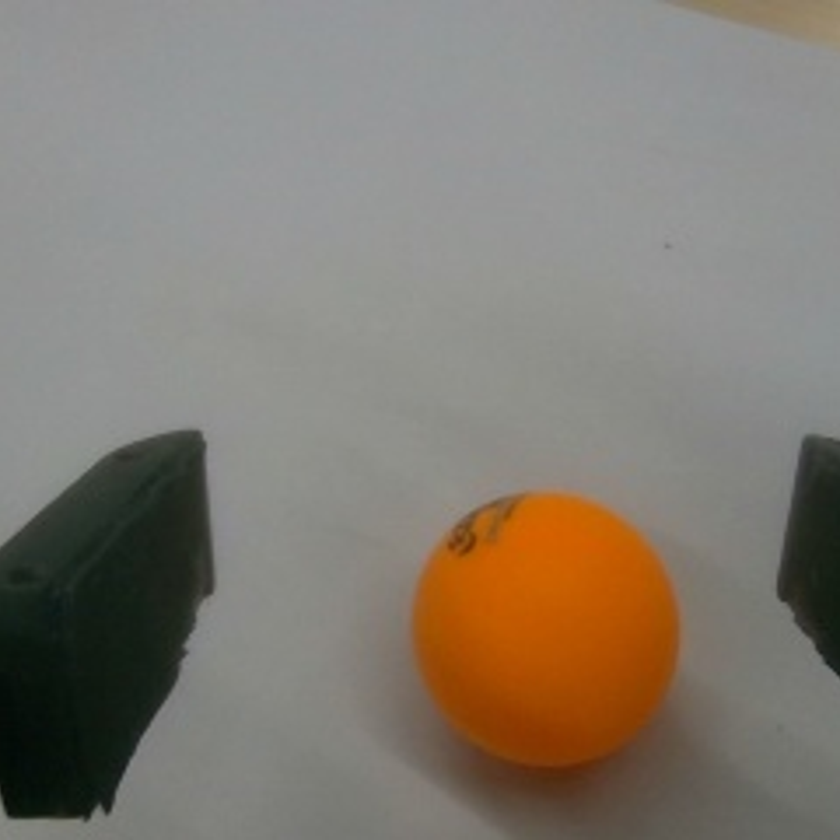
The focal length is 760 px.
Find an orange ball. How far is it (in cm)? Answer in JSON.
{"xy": [544, 624], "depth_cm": 10.6}
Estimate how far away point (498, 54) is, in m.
0.256
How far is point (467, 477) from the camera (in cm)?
16.2
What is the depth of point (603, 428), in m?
0.168
